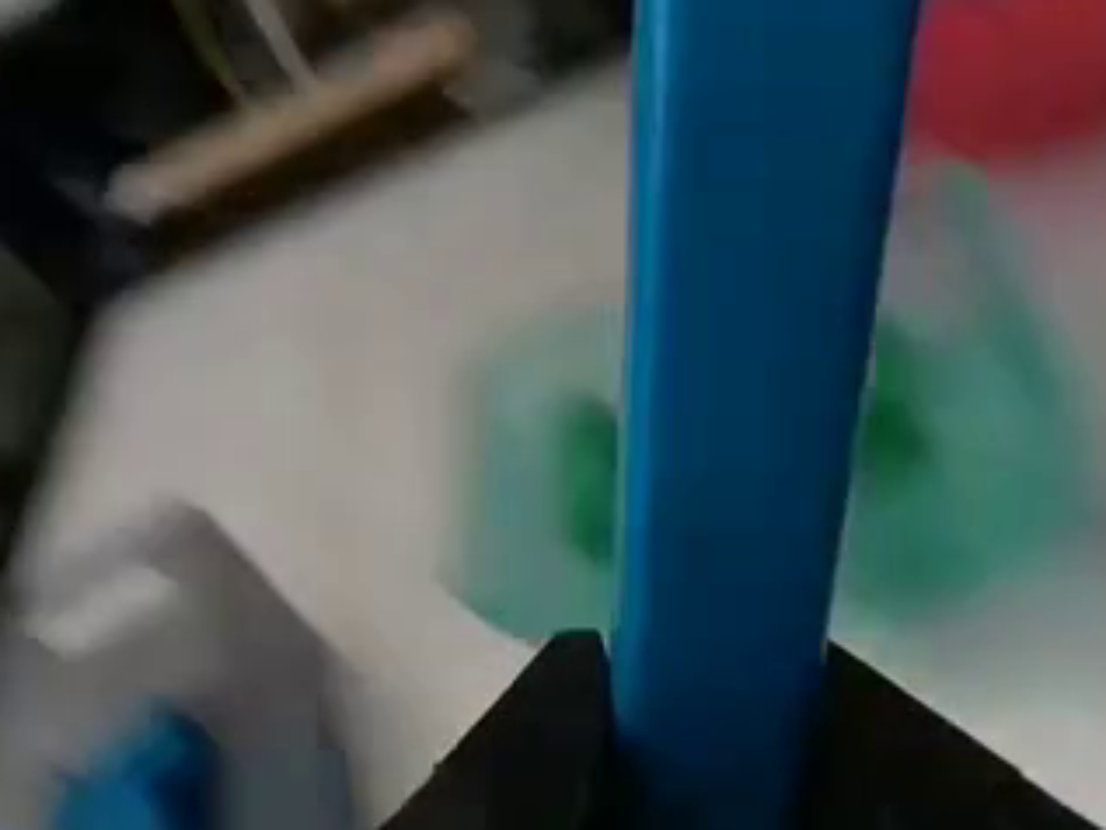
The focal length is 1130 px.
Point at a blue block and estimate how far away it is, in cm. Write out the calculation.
Location: (769, 381)
Edge pixels: (626, 375), (863, 387)
Apparent span = √((863 − 626)² + (387 − 375)²) = 237 px
True span ≈ 1.5 cm
Depth = focal length × true span ÷ apparent span = 1130 × 1.5 ÷ 237 = 7.2 cm
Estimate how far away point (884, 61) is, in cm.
6.4
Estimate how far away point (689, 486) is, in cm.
7.5
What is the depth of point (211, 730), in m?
0.45
